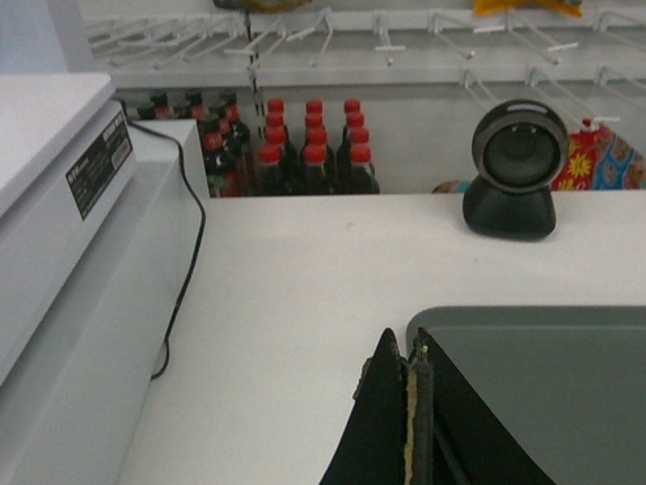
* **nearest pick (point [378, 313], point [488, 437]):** point [488, 437]
